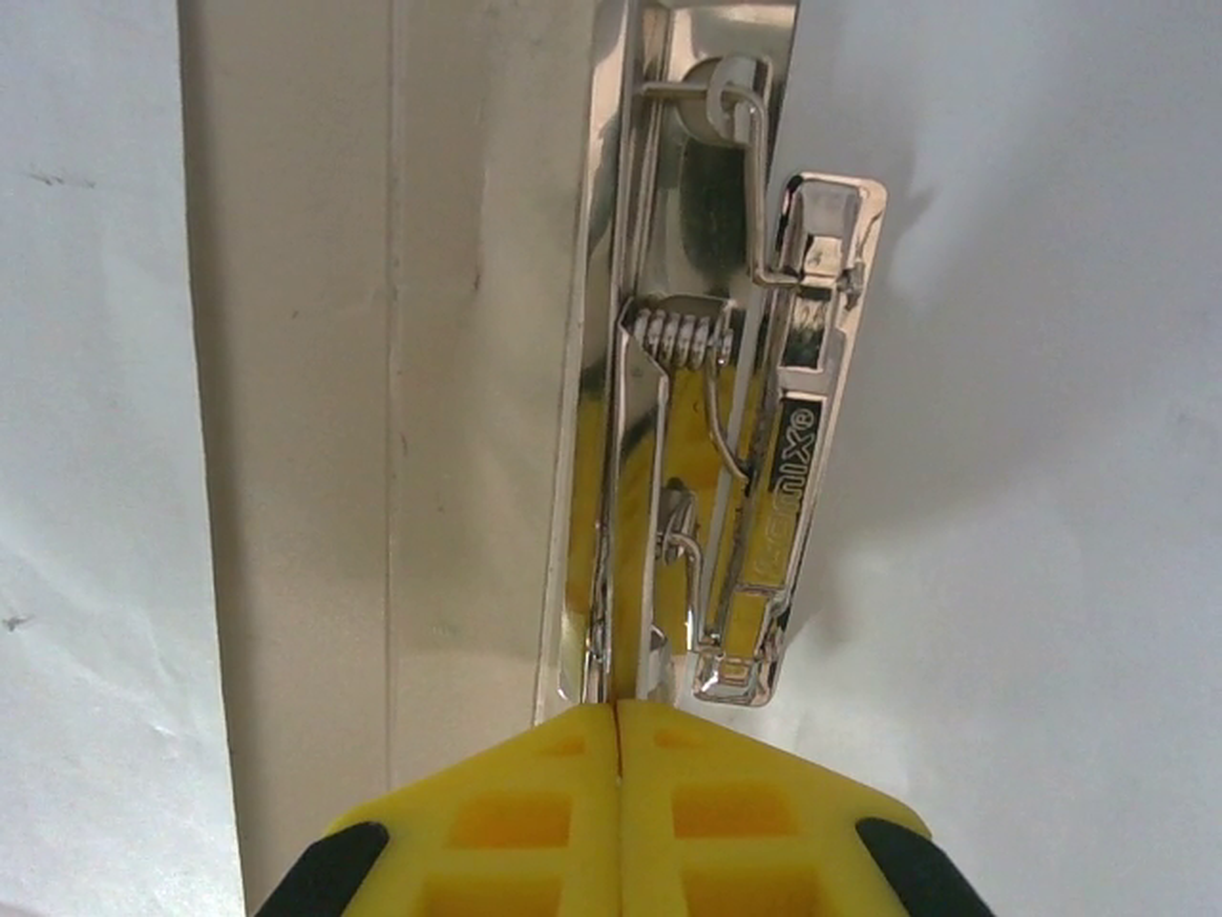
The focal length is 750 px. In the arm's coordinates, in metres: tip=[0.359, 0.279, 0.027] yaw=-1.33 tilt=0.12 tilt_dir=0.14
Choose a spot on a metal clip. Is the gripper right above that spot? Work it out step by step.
Metal clip: at (745, 383)
Where the gripper would land: (620, 696)
Error right in the picture ~ 0.014 m
Error up in the picture ~ 0.044 m
Picture right, in the arm's axes = (cos(yaw), sin(yaw)) = (cos(-1.33), sin(-1.33)) = (0.238, -0.971)
Picture up, in the arm's axes = (-sin(yaw), cos(yaw)) = (0.971, 0.238)
Move = error right * picture right + error up * picture up = 0.014 * (0.238, -0.971) + 0.044 * (0.971, 0.238) = (0.046, -0.003) m
Goal = tip + move = (0.359, 0.279) + (0.046, -0.003) = (0.405, 0.276) m
Distance to move = sqrt(0.046**2 + (-0.003)**2) = 0.046 m
Lined up (within 0.02 m)? 0.046 >= 0.02, so no
